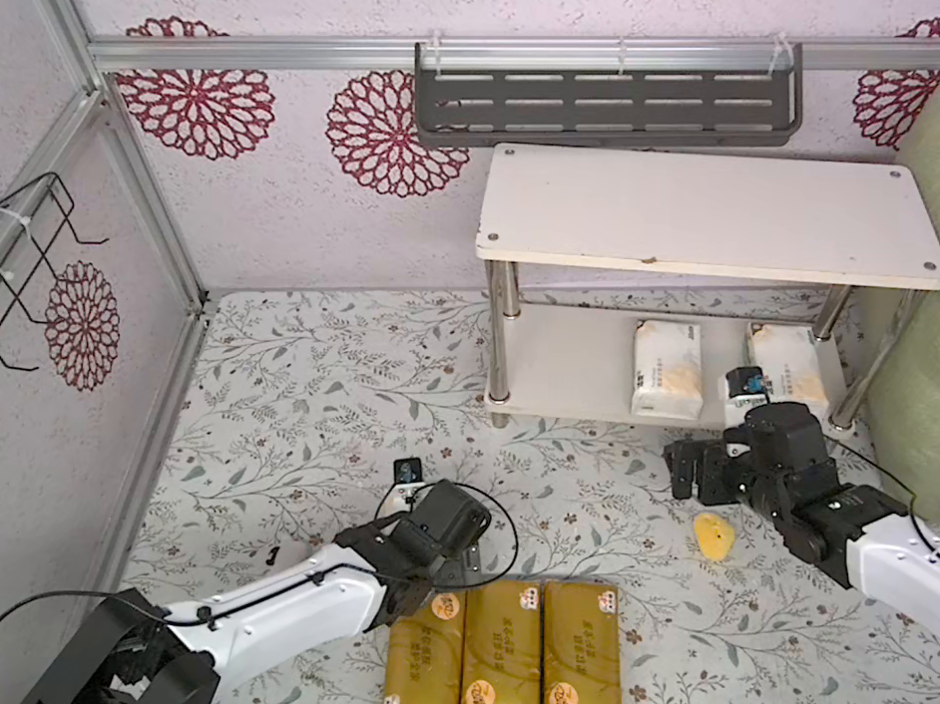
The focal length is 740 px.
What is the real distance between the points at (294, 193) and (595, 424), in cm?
57.3
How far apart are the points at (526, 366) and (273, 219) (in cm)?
47.1
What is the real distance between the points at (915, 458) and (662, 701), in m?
0.42
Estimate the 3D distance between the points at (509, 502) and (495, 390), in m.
0.15
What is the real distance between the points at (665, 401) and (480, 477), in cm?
27.2
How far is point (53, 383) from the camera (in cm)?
92.5
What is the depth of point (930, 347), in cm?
79.3
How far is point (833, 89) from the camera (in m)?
1.02
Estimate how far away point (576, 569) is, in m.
0.94
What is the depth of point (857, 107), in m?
1.04
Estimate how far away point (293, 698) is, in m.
0.83
